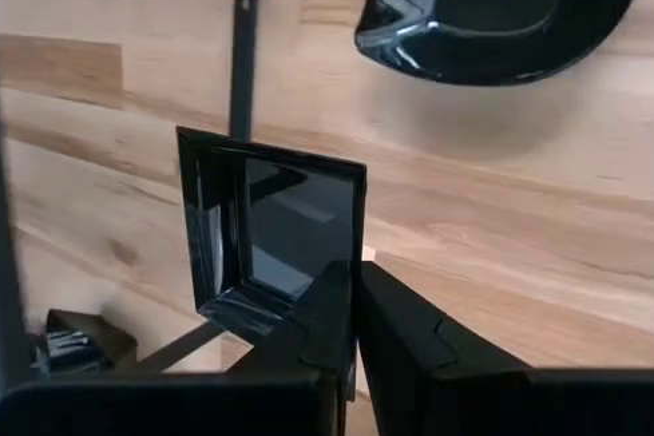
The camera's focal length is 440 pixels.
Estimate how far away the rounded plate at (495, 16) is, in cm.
15.0
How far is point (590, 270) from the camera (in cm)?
17.5
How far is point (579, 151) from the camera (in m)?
0.167
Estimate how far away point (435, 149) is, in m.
0.195
